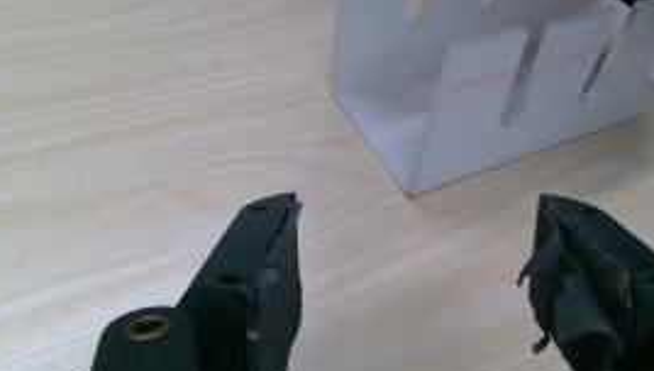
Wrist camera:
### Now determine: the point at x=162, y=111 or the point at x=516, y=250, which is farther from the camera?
The point at x=162, y=111.

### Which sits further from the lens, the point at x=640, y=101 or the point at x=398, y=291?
The point at x=640, y=101.

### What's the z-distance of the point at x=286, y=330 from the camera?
Approx. 93 mm.

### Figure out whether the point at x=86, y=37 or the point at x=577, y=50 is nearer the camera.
The point at x=577, y=50.

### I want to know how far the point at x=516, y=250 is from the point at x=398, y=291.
Approx. 48 mm.

